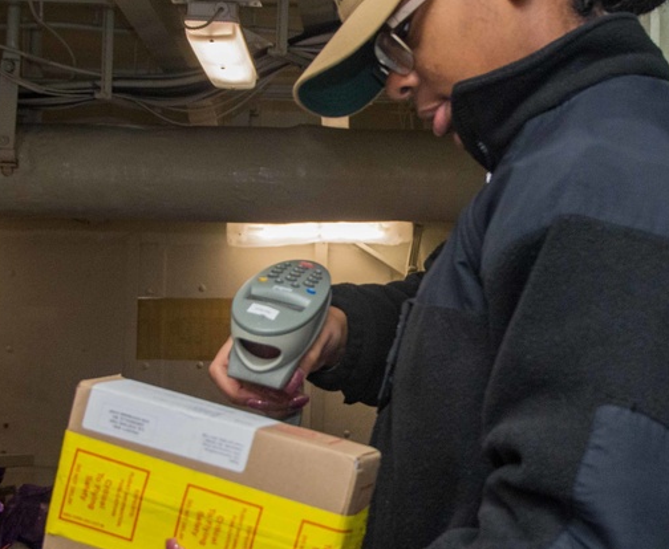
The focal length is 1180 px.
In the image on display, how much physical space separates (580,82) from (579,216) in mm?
180

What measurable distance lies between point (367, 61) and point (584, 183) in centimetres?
39

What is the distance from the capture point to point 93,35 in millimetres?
5063

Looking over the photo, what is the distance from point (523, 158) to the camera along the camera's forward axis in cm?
89

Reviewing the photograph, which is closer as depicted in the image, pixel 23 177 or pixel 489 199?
pixel 489 199

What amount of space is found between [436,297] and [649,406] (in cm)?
23

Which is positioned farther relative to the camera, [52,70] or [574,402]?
[52,70]

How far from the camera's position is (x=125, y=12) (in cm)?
422

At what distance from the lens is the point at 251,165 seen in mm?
4543

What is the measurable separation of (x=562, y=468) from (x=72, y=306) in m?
5.34

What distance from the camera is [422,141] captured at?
15.2ft

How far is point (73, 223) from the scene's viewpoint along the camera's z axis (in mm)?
5906

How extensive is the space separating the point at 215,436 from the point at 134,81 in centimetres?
390

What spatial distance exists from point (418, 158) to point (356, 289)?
3.34 metres

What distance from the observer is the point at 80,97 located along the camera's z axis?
4.65 m

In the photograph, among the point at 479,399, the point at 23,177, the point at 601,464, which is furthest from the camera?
the point at 23,177

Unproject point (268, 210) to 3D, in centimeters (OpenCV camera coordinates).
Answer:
(-26, -25, 462)

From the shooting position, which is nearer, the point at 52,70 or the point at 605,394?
the point at 605,394

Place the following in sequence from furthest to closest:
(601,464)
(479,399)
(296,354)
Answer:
1. (296,354)
2. (479,399)
3. (601,464)

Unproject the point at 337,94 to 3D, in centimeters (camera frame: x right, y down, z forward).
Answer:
(0, -19, 124)

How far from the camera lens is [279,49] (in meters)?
4.19

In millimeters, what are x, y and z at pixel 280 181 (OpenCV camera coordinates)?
(-209, -361, 4566)

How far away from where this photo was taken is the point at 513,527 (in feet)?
2.55
